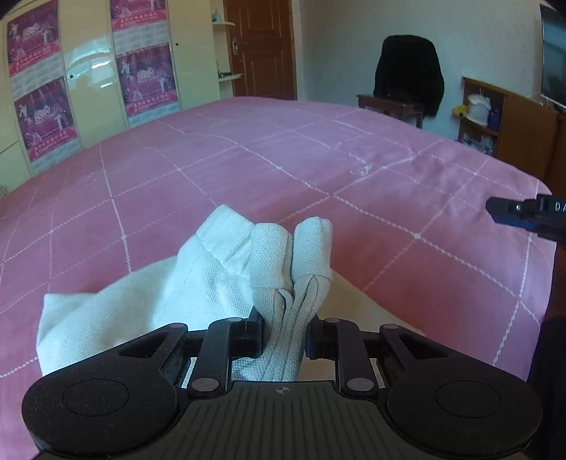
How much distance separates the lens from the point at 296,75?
2.68 m

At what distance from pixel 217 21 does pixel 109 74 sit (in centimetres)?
119.1

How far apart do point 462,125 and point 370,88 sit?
0.99 m

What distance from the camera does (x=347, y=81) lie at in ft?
7.41

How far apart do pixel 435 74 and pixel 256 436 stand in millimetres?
2134

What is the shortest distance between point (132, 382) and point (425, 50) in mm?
2149

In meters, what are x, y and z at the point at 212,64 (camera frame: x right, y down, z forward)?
(-0.569, -1.463, 1.728)

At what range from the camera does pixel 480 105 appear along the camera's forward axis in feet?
3.94

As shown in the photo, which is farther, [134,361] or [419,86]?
[419,86]

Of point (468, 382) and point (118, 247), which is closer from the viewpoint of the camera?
point (468, 382)

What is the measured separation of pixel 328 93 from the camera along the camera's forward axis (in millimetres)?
2529

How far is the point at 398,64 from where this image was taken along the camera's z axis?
1.50 m

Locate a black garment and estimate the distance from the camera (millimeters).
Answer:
(406, 71), 1479 millimeters

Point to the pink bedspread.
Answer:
[353,166]

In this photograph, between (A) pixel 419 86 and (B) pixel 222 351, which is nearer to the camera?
(B) pixel 222 351

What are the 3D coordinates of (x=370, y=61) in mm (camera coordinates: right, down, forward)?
(809, -1692, 1922)

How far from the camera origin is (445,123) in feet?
5.26

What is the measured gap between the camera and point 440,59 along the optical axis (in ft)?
4.36

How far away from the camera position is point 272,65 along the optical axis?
2488 millimetres
